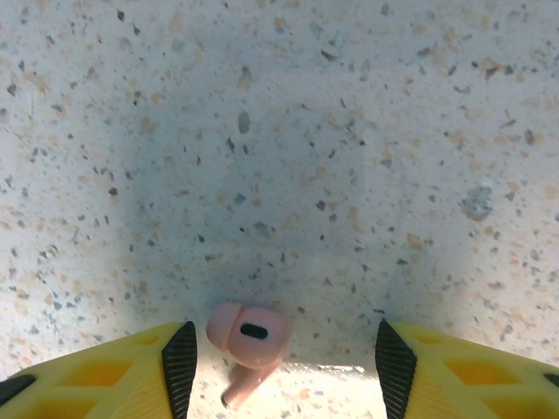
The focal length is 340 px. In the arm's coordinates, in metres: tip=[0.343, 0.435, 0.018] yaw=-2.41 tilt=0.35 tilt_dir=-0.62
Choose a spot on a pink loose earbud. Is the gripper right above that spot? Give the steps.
Pink loose earbud: at (249, 334)
Going straight down, the gripper lands at: (285, 339)
Gap right in the picture ~ -0.009 m
Gap up in the picture ~ 0.005 m
Picture right, in the arm's axes = (cos(yaw), sin(yaw)) = (cos(-2.41), sin(-2.41)) = (-0.744, -0.668)
Picture up, in the arm's axes = (-sin(yaw), cos(yaw)) = (0.668, -0.744)
Move = gap right * picture right + gap up * picture up = -0.009 * (-0.744, -0.668) + 0.005 * (0.668, -0.744) = (0.010, 0.002) m
New position = tip + move = (0.343, 0.435) + (0.010, 0.002) = (0.353, 0.437) m
Distance to move = sqrt(0.010**2 + 0.002**2) = 0.010 m
Lined up (within 0.02 m)? 0.010 < 0.02, so yes
